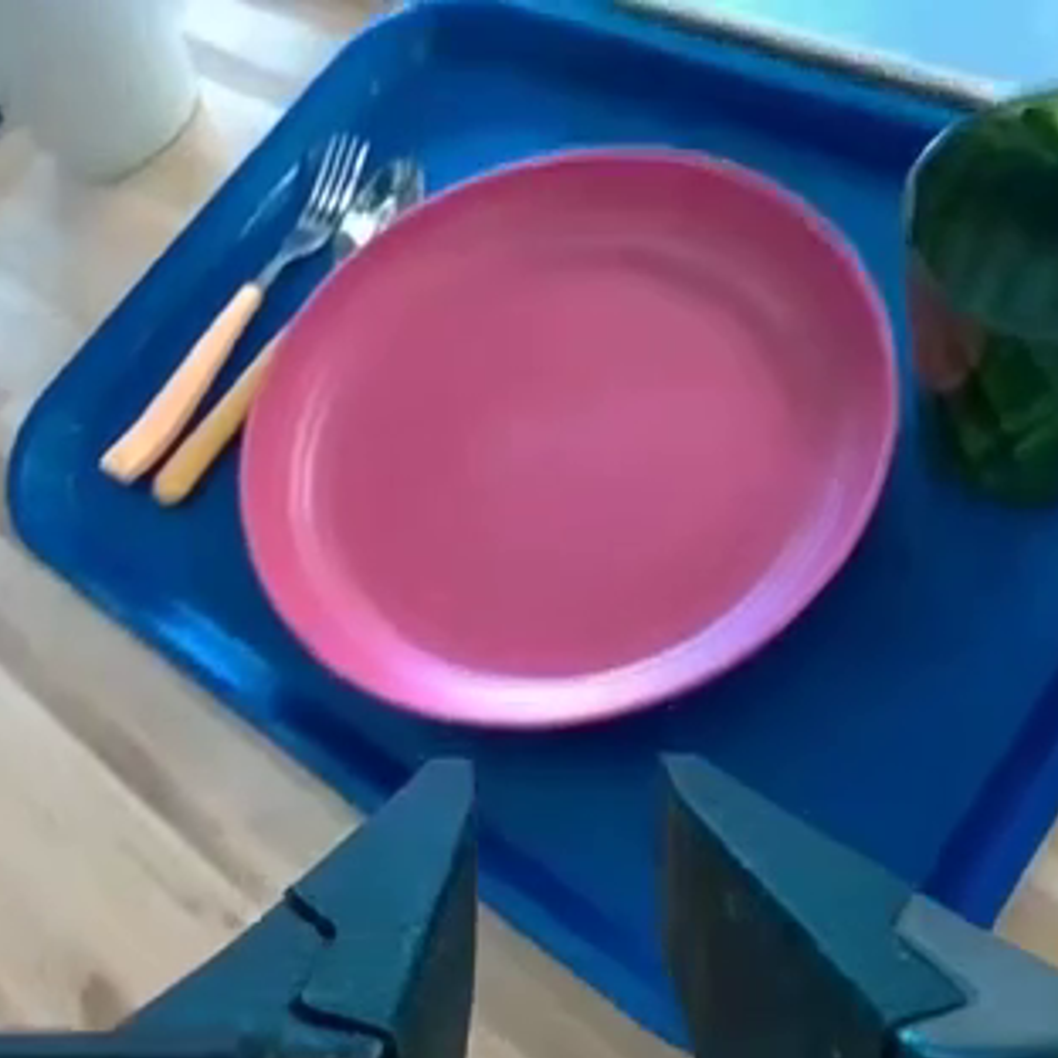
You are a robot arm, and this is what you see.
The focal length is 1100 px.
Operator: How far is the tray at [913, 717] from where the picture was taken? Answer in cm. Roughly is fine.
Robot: The camera is 37 cm from the tray at [913, 717].
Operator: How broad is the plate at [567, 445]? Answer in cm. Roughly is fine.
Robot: 25 cm wide.
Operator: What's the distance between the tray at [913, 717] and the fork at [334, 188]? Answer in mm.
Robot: 375 mm or so.
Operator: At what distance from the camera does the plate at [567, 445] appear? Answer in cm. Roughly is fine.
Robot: 44 cm from the camera.
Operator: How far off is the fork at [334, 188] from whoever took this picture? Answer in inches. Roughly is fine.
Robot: Roughly 22 in.
